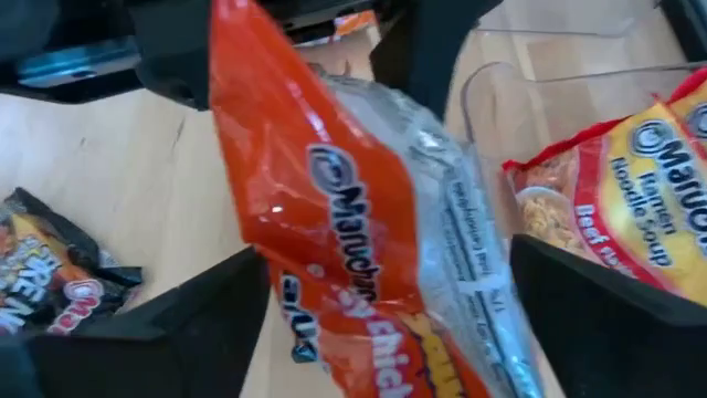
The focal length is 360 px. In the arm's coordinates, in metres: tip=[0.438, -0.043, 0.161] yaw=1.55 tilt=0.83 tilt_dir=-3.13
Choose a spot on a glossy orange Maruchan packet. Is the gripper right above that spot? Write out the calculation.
Glossy orange Maruchan packet: at (361, 228)
Going straight down, the gripper lands at: (374, 329)
Gap right in the picture ≈ -0.007 m
Gap up in the picture ≈ -0.001 m
Picture right, in the arm's axes = (cos(yaw), sin(yaw)) = (cos(1.55), sin(1.55)) = (0.021, 1.000)
Picture up, in the arm's axes = (-sin(yaw), cos(yaw)) = (-1.000, 0.021)
Move = gap right × picture right + gap up × picture up = -0.007 × (0.021, 1.000) + (-0.001) × (-1.000, 0.021) = (0.001, -0.007) m
Target = tip + move = (0.438, -0.043) + (0.001, -0.007) = (0.439, -0.050) m
Length of the move = √(0.001² + (-0.007)²) = 0.007 m
Lined up (within 0.02 m)? 0.007 < 0.02, so yes
